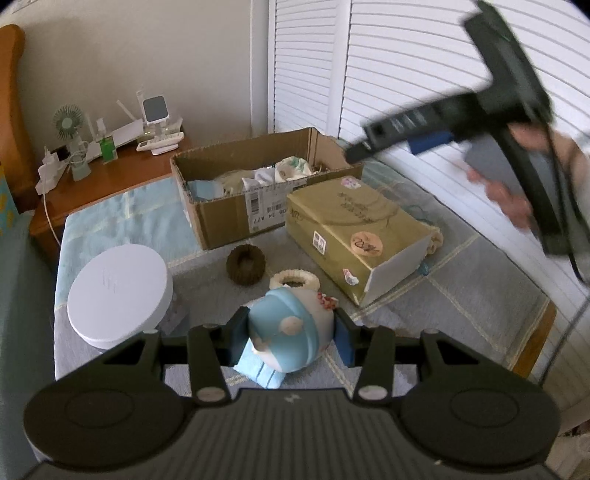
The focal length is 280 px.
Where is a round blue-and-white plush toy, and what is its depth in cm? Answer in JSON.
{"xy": [291, 322], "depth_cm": 12.8}
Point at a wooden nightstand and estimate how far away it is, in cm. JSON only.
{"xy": [134, 169], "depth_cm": 58.1}
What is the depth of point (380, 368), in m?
0.070
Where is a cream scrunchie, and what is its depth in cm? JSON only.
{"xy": [285, 277], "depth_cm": 27.2}
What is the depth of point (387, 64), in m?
0.400
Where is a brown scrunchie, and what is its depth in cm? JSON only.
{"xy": [244, 276], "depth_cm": 26.9}
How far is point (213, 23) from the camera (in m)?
0.662
